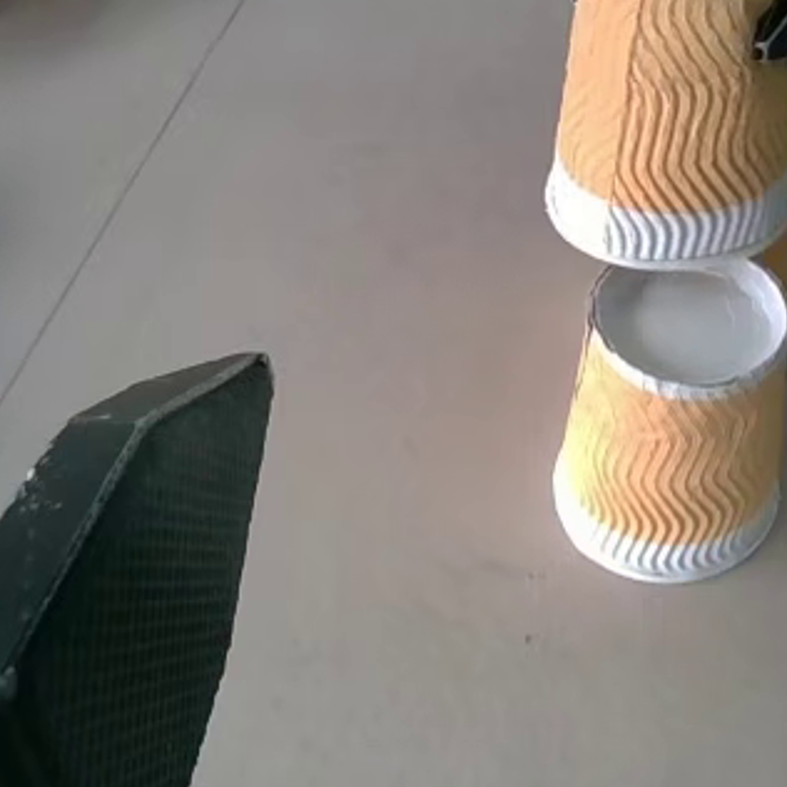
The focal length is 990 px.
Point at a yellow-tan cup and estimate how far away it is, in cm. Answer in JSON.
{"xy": [666, 476], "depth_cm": 26.7}
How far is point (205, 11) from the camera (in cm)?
51.0
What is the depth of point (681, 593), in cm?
28.7
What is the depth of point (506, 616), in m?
0.286
